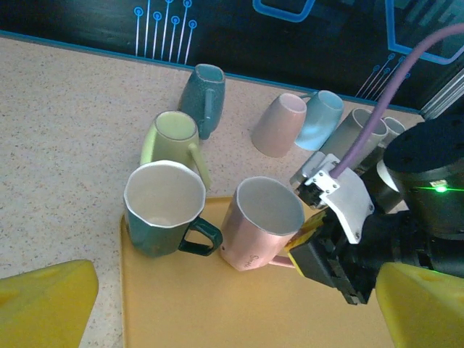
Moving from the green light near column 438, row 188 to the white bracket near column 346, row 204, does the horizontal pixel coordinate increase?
No
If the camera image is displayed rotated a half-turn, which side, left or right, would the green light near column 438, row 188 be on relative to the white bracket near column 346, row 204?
Left
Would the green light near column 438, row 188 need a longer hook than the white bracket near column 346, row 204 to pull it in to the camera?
No
